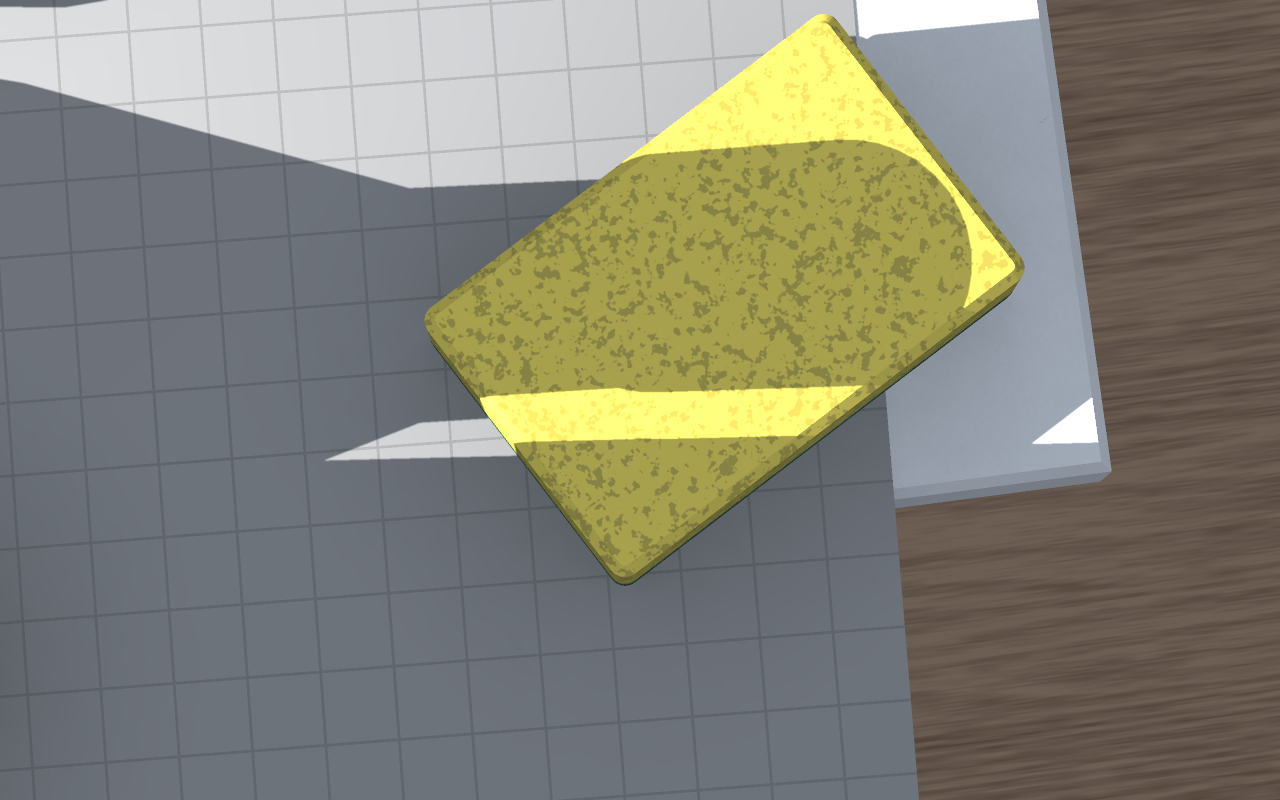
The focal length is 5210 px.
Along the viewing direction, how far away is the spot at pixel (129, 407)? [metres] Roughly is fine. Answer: 1.00 m
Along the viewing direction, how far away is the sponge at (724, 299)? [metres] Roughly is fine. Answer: 0.97 m
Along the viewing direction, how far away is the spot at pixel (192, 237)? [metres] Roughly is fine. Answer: 1.01 m
